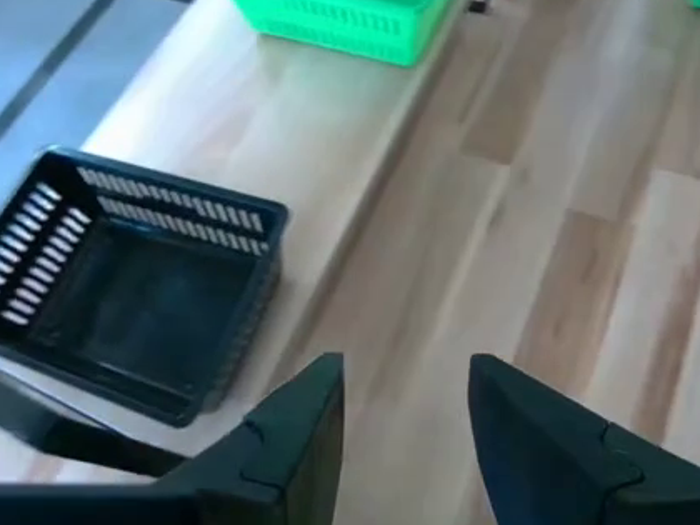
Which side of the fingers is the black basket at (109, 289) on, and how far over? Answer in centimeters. I need to move sideways to line up with the black basket at (109, 289), and the move is 16.9 centimetres left.
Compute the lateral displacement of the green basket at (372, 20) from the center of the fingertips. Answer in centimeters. Measured left/right from the fingertips, the green basket at (372, 20) sits 0.8 centimetres left.
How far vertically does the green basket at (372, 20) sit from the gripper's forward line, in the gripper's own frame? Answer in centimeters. In the gripper frame, the vertical correction needed to align with the green basket at (372, 20) is 9.7 centimetres up.
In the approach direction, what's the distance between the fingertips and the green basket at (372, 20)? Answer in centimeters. The remaining forward travel before the fingers are even with the green basket at (372, 20) is 27.2 centimetres.
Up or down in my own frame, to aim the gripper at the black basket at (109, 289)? In the end effector's frame, the vertical direction toward the black basket at (109, 289) is down.
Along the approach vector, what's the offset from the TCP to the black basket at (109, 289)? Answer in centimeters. In the gripper's forward direction, the gap from the tips to the black basket at (109, 289) measures 21.1 centimetres.
